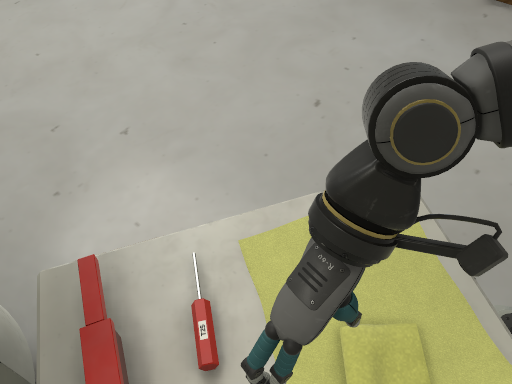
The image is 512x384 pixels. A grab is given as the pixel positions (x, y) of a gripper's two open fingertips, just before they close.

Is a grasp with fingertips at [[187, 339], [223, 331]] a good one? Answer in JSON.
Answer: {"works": true}

